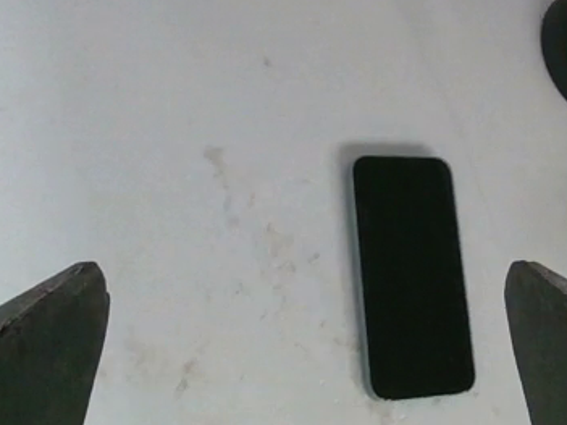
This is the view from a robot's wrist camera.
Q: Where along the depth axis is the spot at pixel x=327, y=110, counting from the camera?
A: ~43.5 cm.
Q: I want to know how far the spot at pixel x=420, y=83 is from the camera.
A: ~46.2 cm.
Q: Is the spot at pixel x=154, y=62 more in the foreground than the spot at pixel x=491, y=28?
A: Yes.
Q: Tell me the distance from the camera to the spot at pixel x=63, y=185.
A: ~37.3 cm.
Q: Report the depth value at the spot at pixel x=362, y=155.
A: ~43.5 cm.
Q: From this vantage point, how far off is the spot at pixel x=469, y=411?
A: ~41.6 cm.
